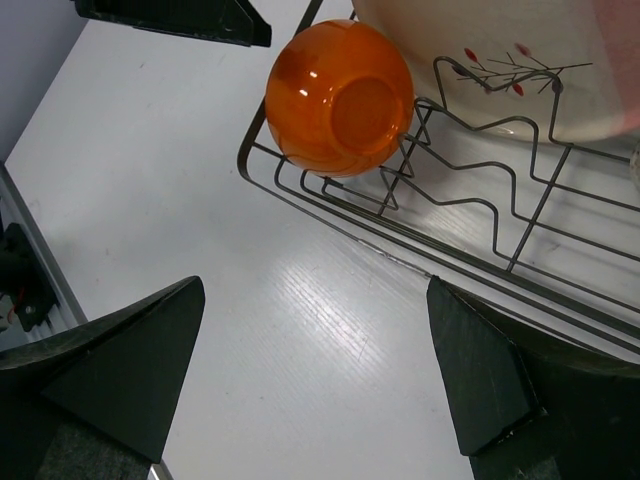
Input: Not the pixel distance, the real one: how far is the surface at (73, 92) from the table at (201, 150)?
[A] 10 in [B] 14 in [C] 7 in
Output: [B] 14 in
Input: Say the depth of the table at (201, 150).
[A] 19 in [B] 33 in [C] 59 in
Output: [A] 19 in
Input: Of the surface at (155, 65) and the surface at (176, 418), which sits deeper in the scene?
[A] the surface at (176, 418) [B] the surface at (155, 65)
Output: [B] the surface at (155, 65)
